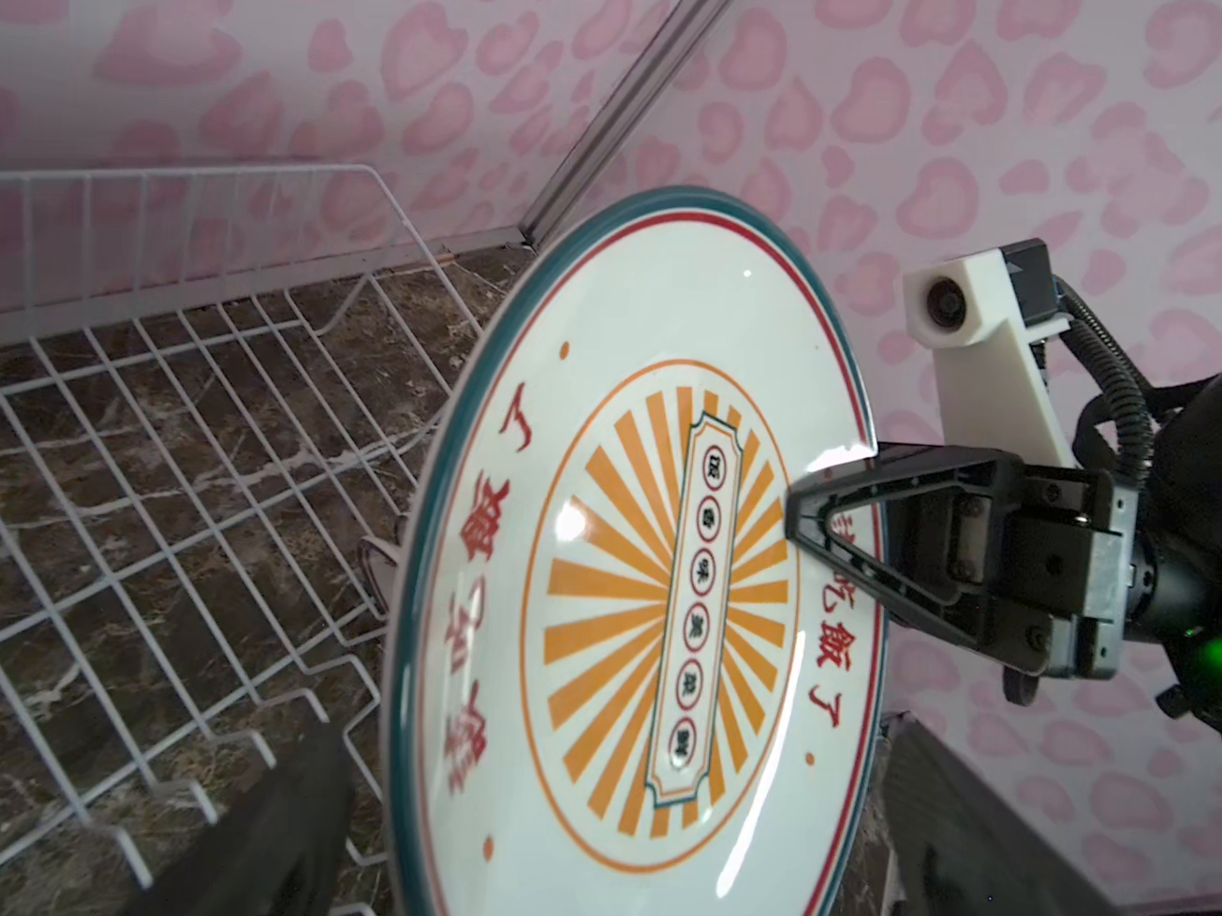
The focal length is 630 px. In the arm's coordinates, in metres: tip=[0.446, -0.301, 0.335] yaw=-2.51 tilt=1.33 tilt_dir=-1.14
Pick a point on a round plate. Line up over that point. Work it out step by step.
Round plate: pixel (633, 671)
Going straight down, the gripper lands at: (476, 821)
Offset right in the picture ≈ 0.039 m
Offset up in the picture ≈ 0.037 m
Picture right, in the arm's axes = (cos(yaw), sin(yaw)) = (cos(-2.51), sin(-2.51)) = (-0.807, -0.590)
Picture up, in the arm's axes = (-sin(yaw), cos(yaw)) = (0.590, -0.807)
Move = offset right * picture right + offset up * picture up = 0.039 * (-0.807, -0.590) + 0.037 * (0.590, -0.807) = (-0.010, -0.053) m
New position = tip + move = (0.446, -0.301) + (-0.010, -0.053) = (0.436, -0.354) m
Length of the move = sqrt((-0.010)^2 + (-0.053)^2) = 0.054 m
Lined up to begin with (within 0.02 m)? 0.054 >= 0.02, so no
